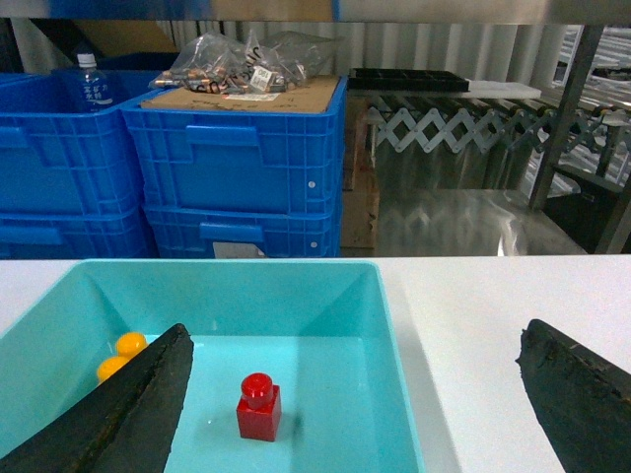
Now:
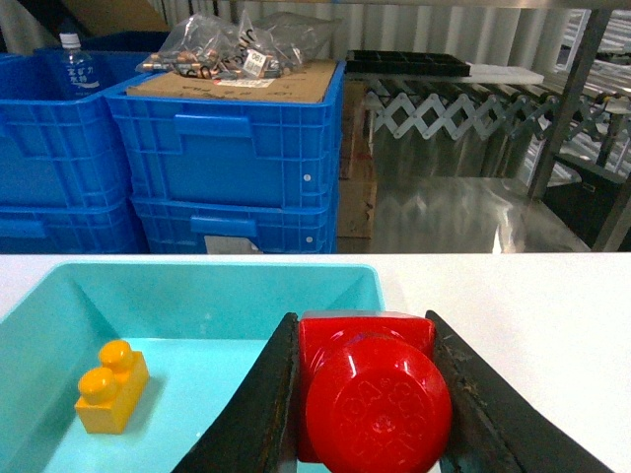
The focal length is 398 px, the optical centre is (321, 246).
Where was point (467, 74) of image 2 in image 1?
[466, 89]
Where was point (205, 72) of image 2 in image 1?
[214, 87]
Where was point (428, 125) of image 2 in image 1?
[429, 139]
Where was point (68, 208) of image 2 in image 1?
[83, 215]
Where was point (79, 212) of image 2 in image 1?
[93, 219]
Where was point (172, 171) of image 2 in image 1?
[182, 180]
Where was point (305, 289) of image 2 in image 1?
[310, 285]
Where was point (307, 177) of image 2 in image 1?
[311, 184]
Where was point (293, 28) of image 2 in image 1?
[297, 46]
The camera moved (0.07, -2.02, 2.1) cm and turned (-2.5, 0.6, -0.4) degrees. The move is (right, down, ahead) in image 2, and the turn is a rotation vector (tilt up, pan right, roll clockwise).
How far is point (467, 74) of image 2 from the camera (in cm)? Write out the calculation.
In image 1: (466, 89)
Lens distortion: small
Without the rotation = (466, 89) rotated by (2.5, -0.6, 0.4) degrees = (465, 70)
Shift in y = 70 − 74 = -4 px, too small to triangulate
Depth ≈ 146.9 cm
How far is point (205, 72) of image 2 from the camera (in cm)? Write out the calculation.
In image 1: (214, 87)
Lens distortion: small
Without the rotation = (214, 87) rotated by (2.5, -0.6, 0.4) degrees = (209, 65)
Shift in y = 65 − 72 = -7 px, too small to triangulate
Depth ≈ 70.9 cm
